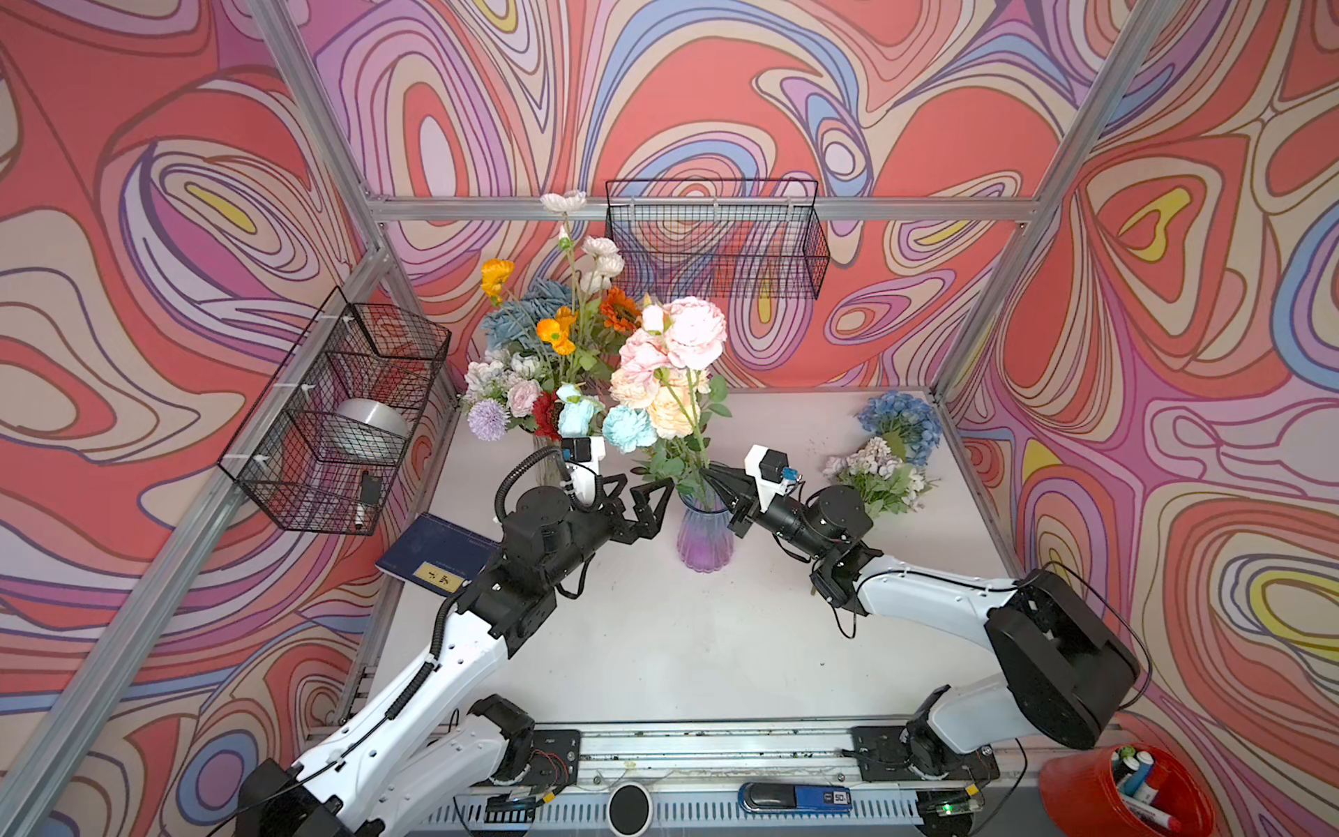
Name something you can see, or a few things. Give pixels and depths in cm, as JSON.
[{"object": "orange poppy stem", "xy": [554, 330], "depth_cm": 72.3}]
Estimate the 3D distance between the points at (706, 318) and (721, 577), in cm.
56.8
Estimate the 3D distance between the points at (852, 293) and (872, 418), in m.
0.28
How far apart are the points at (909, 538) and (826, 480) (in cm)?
19.2
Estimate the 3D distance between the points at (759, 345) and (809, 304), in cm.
14.6
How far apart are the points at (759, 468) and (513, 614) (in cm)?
32.7
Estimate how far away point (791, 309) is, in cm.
112.6
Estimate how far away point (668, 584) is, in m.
0.93
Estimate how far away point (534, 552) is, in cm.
53.7
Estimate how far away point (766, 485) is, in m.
0.65
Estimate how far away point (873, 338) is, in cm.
118.1
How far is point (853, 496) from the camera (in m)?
0.64
